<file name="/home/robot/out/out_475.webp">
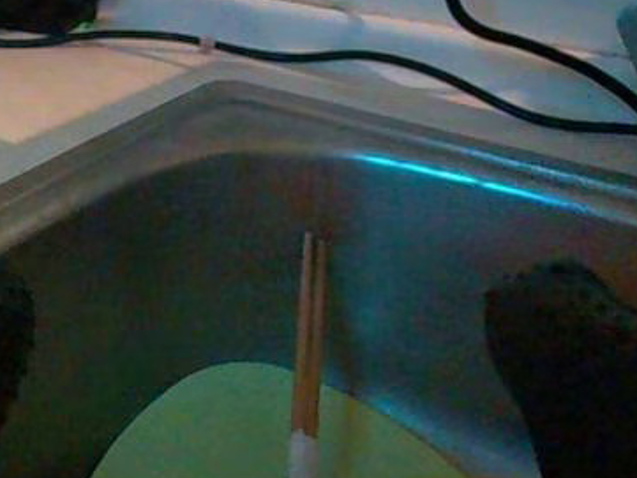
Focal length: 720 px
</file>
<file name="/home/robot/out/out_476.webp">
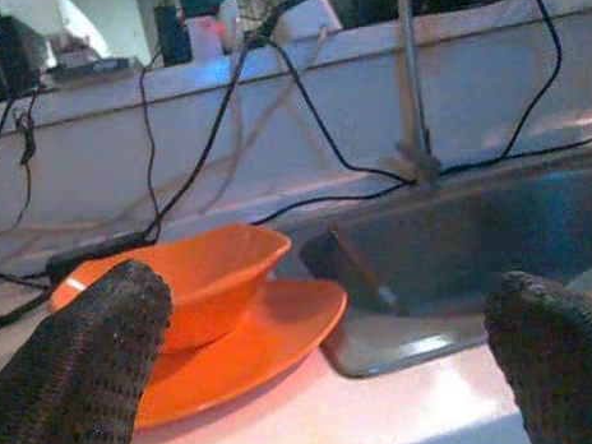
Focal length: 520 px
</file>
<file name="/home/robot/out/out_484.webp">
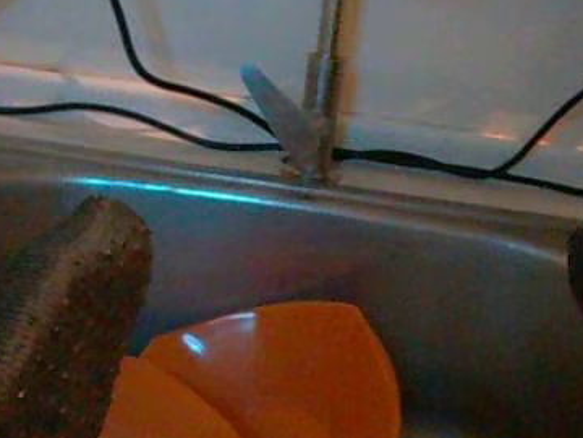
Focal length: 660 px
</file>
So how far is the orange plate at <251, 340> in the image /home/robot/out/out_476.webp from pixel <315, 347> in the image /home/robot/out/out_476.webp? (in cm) 5.5
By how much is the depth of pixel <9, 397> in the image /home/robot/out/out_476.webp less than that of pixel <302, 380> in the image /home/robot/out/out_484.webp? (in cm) 38.9
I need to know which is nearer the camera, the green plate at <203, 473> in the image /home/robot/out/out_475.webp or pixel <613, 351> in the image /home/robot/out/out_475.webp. pixel <613, 351> in the image /home/robot/out/out_475.webp
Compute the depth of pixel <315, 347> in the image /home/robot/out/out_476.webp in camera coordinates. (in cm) 36.4
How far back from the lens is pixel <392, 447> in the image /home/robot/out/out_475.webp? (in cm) 39.6
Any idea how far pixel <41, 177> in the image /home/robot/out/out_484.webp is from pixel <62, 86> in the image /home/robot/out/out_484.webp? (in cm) 11.1
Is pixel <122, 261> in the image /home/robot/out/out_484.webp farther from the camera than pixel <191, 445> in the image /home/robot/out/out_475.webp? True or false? False
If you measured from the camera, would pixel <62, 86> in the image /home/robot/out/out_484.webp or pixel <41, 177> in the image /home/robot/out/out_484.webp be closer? pixel <41, 177> in the image /home/robot/out/out_484.webp
